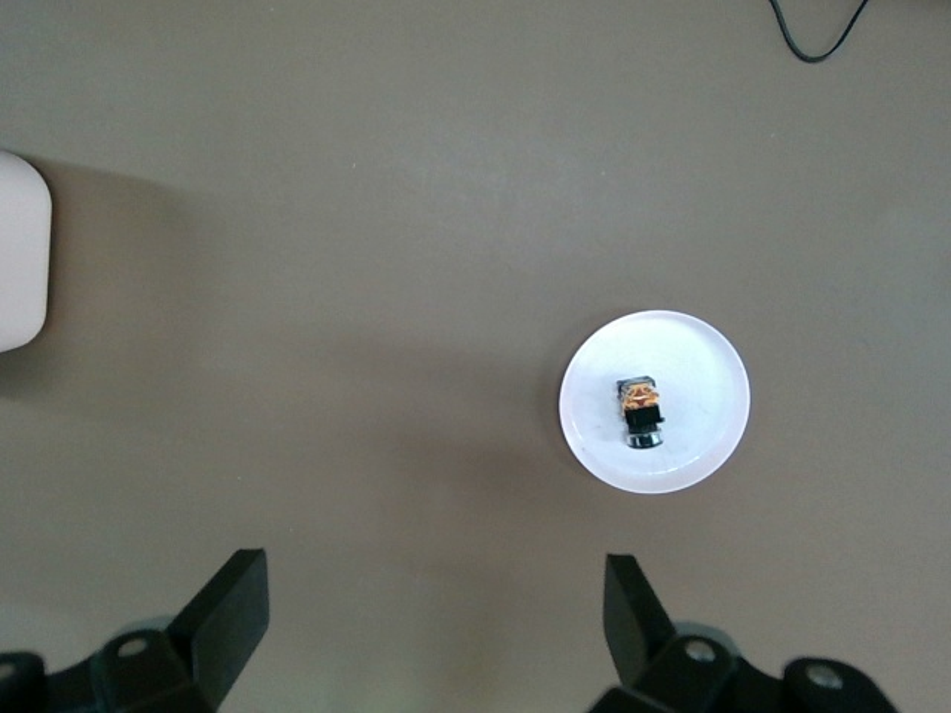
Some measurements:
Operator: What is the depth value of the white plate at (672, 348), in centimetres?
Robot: The depth is 56.8 cm.
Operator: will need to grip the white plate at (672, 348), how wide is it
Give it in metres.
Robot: I'd put it at 0.184 m.
